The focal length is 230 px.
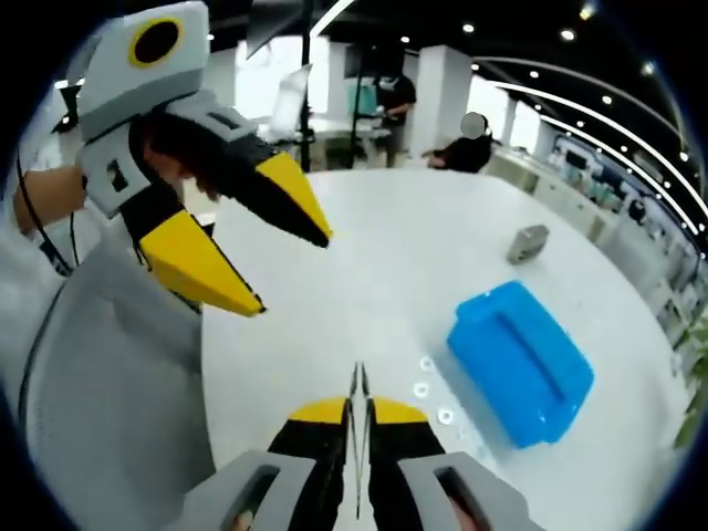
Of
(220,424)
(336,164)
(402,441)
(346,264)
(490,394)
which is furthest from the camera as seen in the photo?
(336,164)

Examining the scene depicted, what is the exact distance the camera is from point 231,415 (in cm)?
16.7

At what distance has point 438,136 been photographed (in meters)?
3.13

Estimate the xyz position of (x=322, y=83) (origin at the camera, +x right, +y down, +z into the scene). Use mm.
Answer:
(-582, -3361, 2872)

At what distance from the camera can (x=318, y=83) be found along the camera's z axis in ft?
9.35

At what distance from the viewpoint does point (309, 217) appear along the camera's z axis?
103 millimetres

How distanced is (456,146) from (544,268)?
61.72 inches

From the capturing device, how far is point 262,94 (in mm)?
2641

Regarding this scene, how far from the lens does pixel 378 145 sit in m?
2.04

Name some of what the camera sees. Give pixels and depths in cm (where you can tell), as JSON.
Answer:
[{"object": "container", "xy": [520, 358], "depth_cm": 22.2}, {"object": "white table", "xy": [376, 254], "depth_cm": 35.4}, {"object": "tweezers", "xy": [360, 387]}]

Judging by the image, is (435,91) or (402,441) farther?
(435,91)

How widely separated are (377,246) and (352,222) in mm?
84

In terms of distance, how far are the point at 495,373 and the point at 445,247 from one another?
25.7cm

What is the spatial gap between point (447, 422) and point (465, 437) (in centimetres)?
2.5

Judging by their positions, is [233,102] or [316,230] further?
[233,102]

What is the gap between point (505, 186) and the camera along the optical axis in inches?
31.97

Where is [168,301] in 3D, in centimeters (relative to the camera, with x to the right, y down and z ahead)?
(-21.4, 2.1, 20.3)

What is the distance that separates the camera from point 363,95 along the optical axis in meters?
1.30
